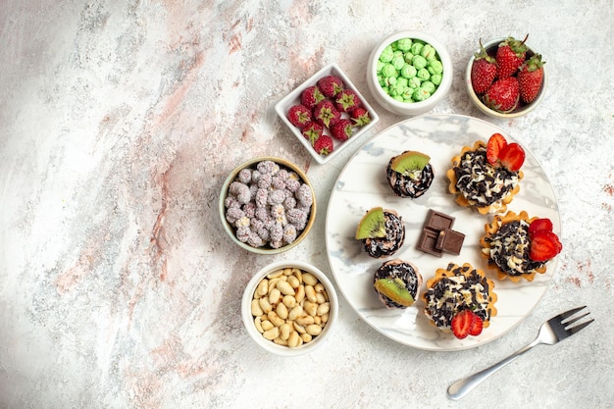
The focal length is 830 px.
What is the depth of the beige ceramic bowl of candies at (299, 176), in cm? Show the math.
Endpoints: (217, 205), (316, 205)
True span ≈ 11.1 cm
Span in the image = 316 − 217 = 99 px
Depth = focal length × true span / span in the image = 830 × 11.1 / 99 = 93.1 cm
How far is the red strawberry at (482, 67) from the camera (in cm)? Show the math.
Endpoints: (480, 39), (478, 95)
True span ≈ 6.4 cm
Span in the image = √((480 − 478)² + (95 − 39)²) = 56 px
Depth = focal length × true span / span in the image = 830 × 6.4 / 56 = 94.9 cm
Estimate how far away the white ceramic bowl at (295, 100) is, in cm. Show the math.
Endpoints: (294, 137), (357, 88)
True span ≈ 8.9 cm
Span in the image = √((357 − 294)² + (137 − 88)²) = 80 px
Depth = focal length × true span / span in the image = 830 × 8.9 / 80 = 92.3 cm
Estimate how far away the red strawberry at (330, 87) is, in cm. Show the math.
Endpoints: (322, 77), (338, 94)
True span ≈ 2.7 cm
Span in the image = √((338 − 322)² + (94 − 77)²) = 23 px
Depth = focal length × true span / span in the image = 830 × 2.7 / 23 = 97.4 cm
